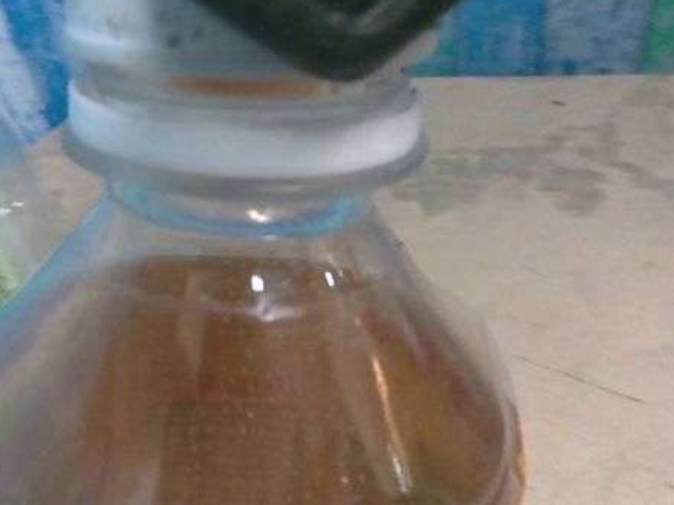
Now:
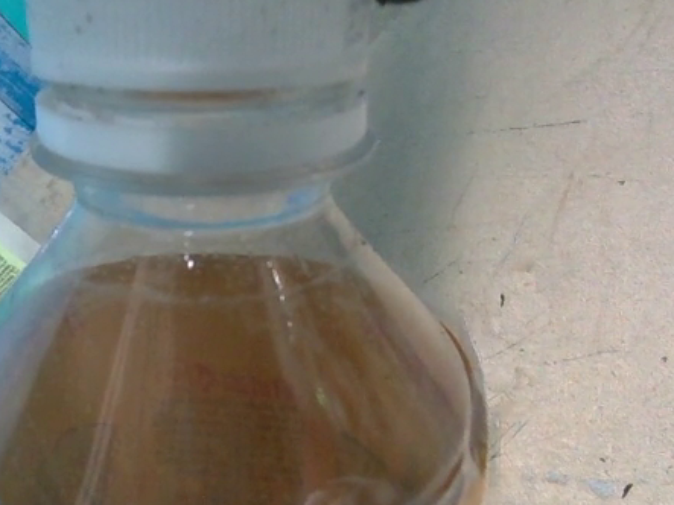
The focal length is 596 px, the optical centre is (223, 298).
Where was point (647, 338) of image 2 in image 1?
out of view
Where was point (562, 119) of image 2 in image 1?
[617, 389]
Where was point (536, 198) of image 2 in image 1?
[578, 462]
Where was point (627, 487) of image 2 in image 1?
out of view
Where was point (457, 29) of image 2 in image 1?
[526, 244]
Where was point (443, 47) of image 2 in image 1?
[508, 255]
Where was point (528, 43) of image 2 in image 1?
[595, 293]
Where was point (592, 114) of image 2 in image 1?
[649, 399]
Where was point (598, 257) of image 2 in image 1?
out of view
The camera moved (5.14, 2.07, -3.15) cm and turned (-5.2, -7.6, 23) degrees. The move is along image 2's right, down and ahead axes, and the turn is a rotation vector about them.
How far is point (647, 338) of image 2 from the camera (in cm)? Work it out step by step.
Match in image 1: out of view, so can't triangulate
Estimated depth ≈ 19.4 cm
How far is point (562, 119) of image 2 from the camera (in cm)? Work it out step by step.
Match in image 1: (617, 389)
Lens distortion: small
Without the rotation = (617, 389) rotated by (5.2, 7.6, -23) degrees = (736, 147)
Disparity in x = 736 - 562 = 174 px
Pixels from centre = 736 - 223 = 513 px
Depth = (focal length * move right - pixels from centre * move ahead) / disparity = (596 * 5.14 - 513 * (-3.15)) / 174 = (3063.44 - (-1615.95)) / 174 = 4679.39 / 174 = 26.9 cm
